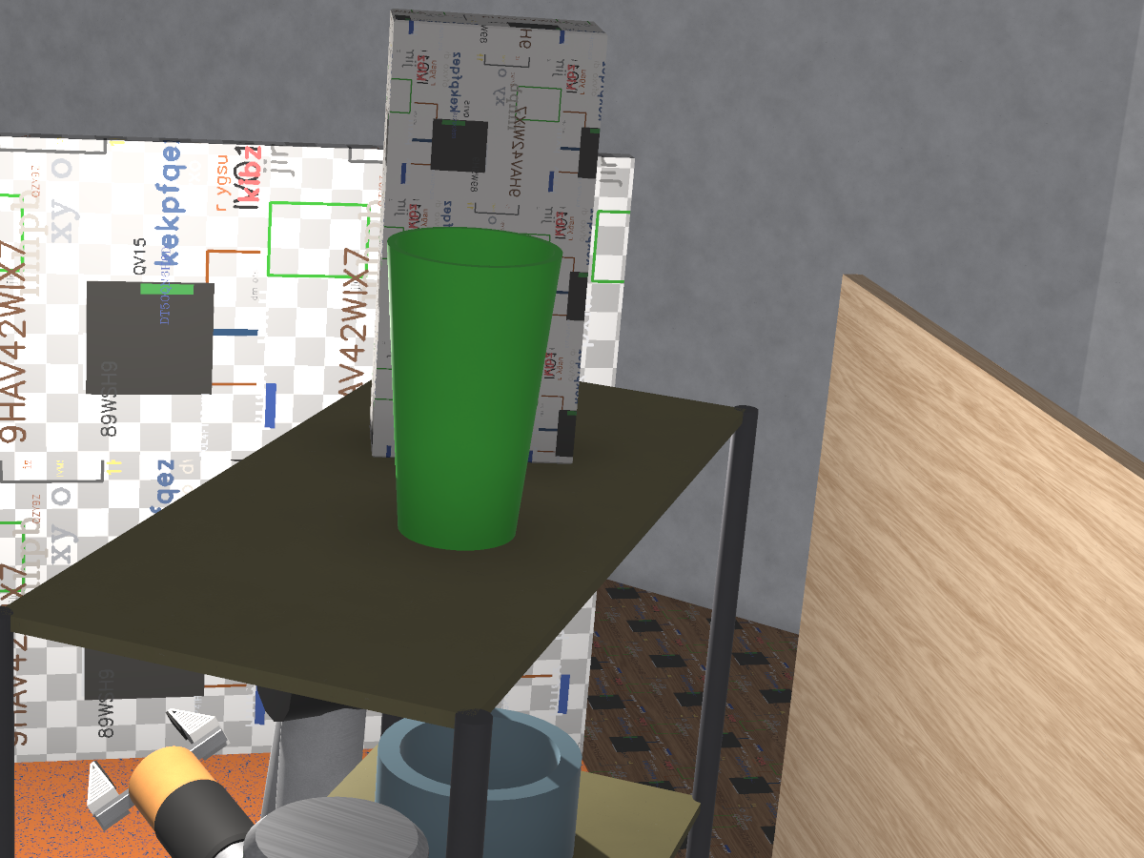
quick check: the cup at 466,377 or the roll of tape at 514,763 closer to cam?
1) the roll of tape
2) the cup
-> 2) the cup
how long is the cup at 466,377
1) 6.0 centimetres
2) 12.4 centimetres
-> 2) 12.4 centimetres
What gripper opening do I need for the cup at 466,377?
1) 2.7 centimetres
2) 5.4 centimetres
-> 2) 5.4 centimetres
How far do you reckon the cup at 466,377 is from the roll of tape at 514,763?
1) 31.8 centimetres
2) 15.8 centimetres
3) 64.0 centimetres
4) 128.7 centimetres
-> 1) 31.8 centimetres
